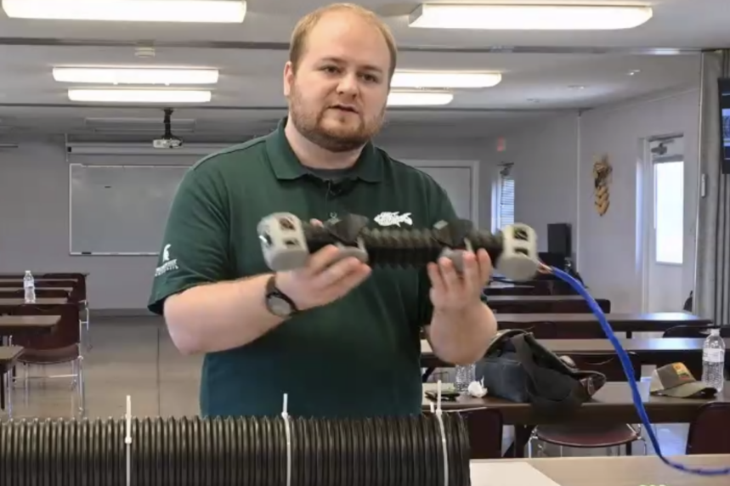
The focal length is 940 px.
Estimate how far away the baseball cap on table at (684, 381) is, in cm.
360.5
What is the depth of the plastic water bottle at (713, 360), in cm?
389.5
